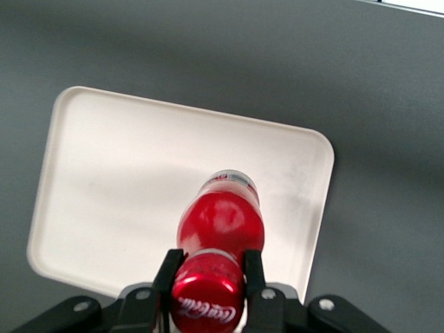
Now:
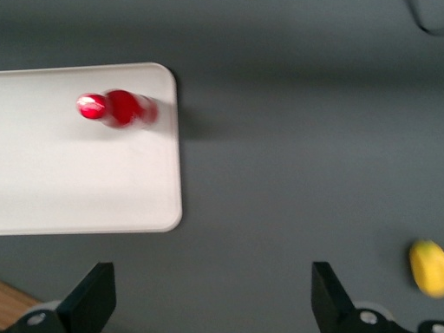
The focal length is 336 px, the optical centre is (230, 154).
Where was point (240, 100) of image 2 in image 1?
[412, 203]
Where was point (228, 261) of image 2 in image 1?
out of view
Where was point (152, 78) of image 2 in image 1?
[304, 147]
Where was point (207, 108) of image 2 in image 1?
[366, 203]
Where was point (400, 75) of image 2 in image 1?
out of view
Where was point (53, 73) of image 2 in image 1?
[185, 111]
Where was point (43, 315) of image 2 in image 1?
on the gripper
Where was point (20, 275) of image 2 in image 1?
out of view
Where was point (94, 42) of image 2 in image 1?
[245, 87]
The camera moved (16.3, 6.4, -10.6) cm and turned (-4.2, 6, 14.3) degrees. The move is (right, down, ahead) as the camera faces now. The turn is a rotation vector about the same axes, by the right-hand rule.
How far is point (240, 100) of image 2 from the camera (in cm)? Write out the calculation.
Match in image 1: (412, 203)
Lens distortion: small
With the camera's turn undone = (412, 203) rotated by (4.2, -6, -14.3) degrees = (372, 137)
Disparity in x = 372 − 240 = 132 px
Pixels from centre = 372 − 230 = 142 px
Depth = (focal length × move right − pixels from centre × move ahead) ÷ disparity = (336 × 16.3 − 142 × (-10.6)) ÷ 132 = (5476.8 − (-1505.2)) ÷ 132 = 6982 ÷ 132 = 52.9 cm
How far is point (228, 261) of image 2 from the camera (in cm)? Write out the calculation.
Match in image 1: out of view, so can't triangulate
Depth ≈ 54.4 cm
